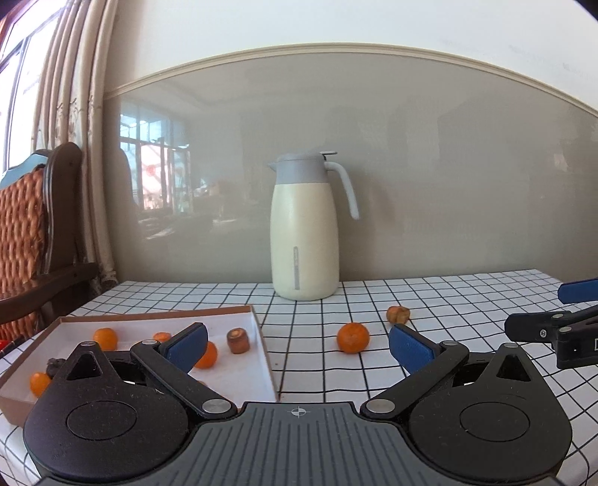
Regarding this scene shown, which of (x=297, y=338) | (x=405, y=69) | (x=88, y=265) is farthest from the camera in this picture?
(x=88, y=265)

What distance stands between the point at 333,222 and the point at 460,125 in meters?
0.419

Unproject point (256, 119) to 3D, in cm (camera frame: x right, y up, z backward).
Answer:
(-9.9, 32.0, -58.0)

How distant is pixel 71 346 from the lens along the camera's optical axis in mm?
318

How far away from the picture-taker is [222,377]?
0.973 feet

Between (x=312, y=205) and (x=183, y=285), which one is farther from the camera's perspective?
(x=183, y=285)

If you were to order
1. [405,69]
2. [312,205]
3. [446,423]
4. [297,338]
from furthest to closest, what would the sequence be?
[405,69]
[312,205]
[297,338]
[446,423]

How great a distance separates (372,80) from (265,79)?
0.248 m

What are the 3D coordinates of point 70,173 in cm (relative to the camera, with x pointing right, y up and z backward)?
(-60.7, 22.7, -53.3)

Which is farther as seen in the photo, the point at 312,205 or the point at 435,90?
the point at 435,90

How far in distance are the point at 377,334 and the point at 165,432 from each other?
14.77 inches

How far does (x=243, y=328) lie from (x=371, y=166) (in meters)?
0.438

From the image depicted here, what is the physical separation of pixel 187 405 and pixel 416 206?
2.083 feet

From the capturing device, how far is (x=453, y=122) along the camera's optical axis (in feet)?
1.781

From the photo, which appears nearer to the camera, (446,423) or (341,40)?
(446,423)

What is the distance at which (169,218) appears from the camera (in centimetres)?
64.8

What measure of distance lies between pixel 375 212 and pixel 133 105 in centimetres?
70.0

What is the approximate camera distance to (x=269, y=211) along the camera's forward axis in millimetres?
627

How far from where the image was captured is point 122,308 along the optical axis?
0.484 metres

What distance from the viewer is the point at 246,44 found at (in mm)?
543

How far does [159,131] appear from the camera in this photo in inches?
23.53

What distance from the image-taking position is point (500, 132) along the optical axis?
53.2 centimetres

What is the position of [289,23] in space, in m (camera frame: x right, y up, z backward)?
(-0.025, 0.592, -0.521)
